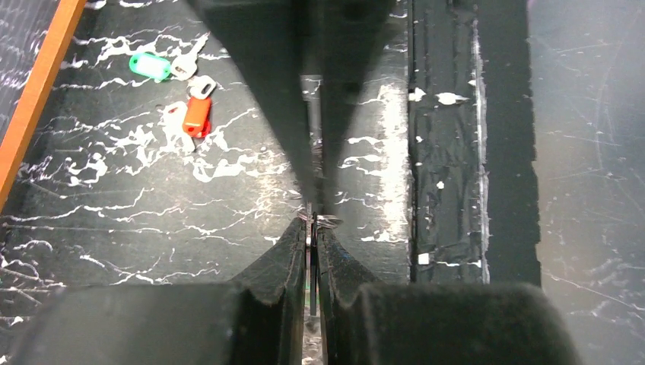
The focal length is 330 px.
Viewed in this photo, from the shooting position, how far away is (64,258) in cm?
32.8

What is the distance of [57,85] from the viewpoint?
13.66 inches

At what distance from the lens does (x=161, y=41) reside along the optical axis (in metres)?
0.35

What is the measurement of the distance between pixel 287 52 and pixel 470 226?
289mm

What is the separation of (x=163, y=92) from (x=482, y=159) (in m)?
0.33

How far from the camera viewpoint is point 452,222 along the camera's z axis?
0.32 meters

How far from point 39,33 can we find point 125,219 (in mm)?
217

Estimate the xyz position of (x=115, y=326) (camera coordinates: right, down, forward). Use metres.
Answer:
(-0.019, 0.013, 0.031)

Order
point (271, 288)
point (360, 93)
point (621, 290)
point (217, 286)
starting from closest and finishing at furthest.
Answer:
point (217, 286) → point (271, 288) → point (360, 93) → point (621, 290)

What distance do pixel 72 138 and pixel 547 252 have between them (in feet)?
1.62

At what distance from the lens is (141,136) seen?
0.34 m

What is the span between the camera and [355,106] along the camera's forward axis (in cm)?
11.7

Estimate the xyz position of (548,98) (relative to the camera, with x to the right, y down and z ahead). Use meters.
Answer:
(0.236, -0.089, 0.330)

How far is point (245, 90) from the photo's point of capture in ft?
1.12

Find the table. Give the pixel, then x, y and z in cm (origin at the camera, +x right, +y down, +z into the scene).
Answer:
[115, 198], at (-20.5, 1.3, 33.2)

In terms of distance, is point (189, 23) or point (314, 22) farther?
point (189, 23)

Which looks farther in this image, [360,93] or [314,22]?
[360,93]

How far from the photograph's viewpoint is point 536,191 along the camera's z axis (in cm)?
32.1

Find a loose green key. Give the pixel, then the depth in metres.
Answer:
(152,66), 0.341 metres
